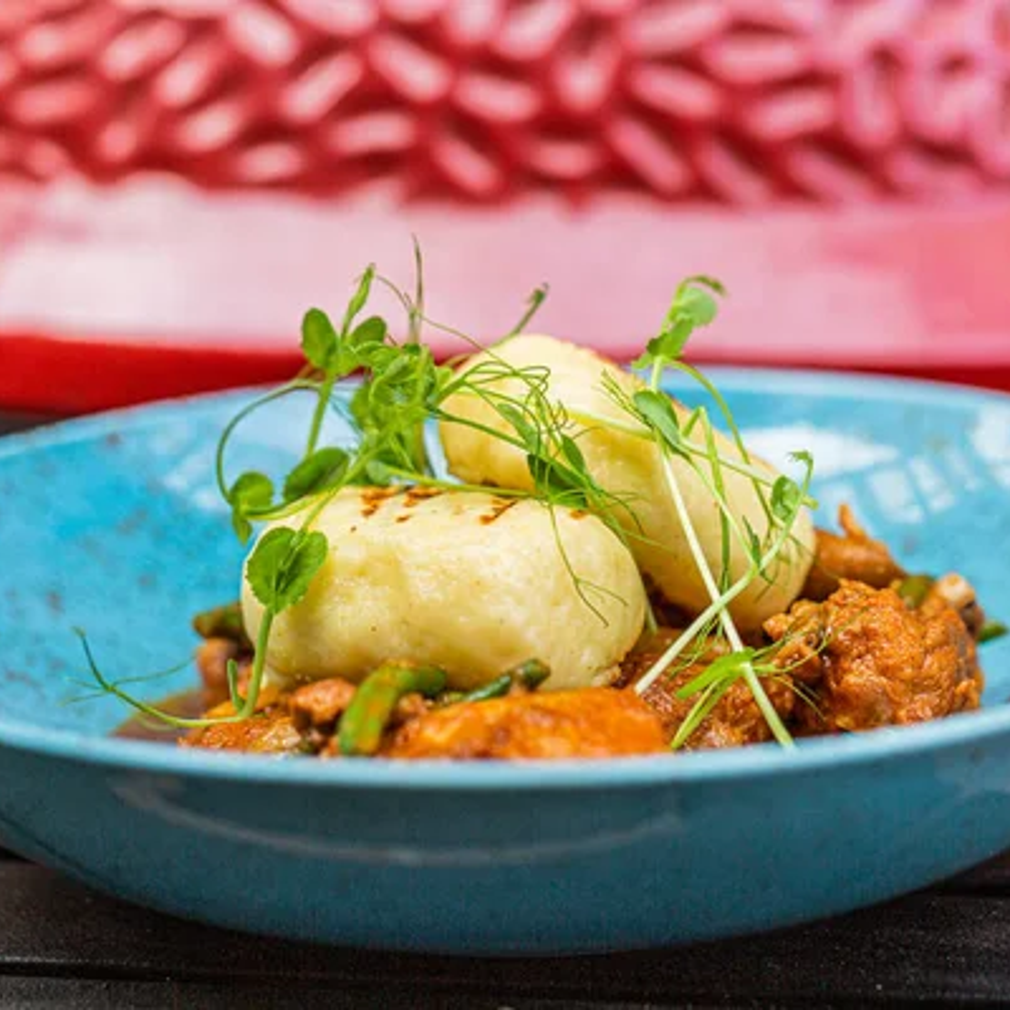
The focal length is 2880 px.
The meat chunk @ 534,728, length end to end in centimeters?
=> Looks like 4.3 cm.
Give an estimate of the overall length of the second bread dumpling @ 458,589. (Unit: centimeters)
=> Estimated 6.9 cm.
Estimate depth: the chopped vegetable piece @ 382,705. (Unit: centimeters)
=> Estimated at 46.5 cm.
